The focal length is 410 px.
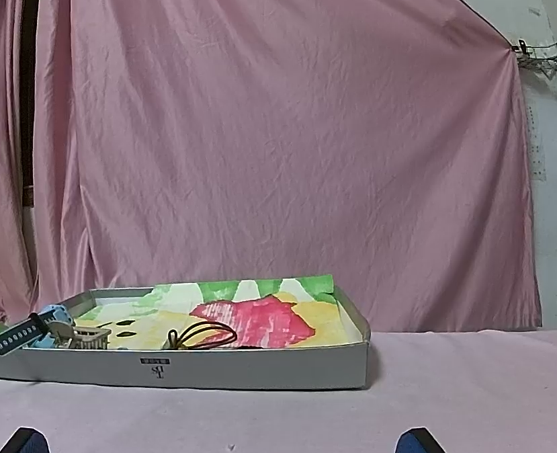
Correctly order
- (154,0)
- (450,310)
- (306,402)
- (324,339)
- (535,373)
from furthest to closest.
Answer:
(154,0) > (450,310) > (324,339) > (535,373) > (306,402)

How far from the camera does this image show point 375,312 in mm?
1123

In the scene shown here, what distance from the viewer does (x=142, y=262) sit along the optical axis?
1116mm

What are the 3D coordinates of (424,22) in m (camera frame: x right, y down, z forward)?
(0.461, -0.644, 1.111)

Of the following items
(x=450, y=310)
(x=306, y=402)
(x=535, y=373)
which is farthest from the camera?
(x=450, y=310)

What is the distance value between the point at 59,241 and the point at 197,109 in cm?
57.6

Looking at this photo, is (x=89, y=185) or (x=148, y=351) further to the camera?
(x=89, y=185)

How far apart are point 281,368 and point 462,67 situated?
1179 mm

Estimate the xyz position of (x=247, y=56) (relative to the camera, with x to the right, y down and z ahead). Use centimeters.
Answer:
(-7.7, -52.7, 119.3)

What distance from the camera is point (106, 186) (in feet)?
3.749

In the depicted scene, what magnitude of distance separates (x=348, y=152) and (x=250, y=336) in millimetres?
844

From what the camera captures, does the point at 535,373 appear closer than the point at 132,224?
Yes

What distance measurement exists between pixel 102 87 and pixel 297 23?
624 mm

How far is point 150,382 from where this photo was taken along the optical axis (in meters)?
0.293

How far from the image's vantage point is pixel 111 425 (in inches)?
9.31

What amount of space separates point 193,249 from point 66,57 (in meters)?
0.807

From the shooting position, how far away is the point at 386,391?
11.50 inches

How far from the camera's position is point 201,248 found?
1.156m

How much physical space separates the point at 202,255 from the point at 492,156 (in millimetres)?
905

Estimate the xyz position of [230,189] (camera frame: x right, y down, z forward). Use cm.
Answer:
(-13.5, -10.5, 117.4)

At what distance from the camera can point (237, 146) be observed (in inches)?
46.58

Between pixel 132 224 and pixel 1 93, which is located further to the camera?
pixel 1 93

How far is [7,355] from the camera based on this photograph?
0.966 ft
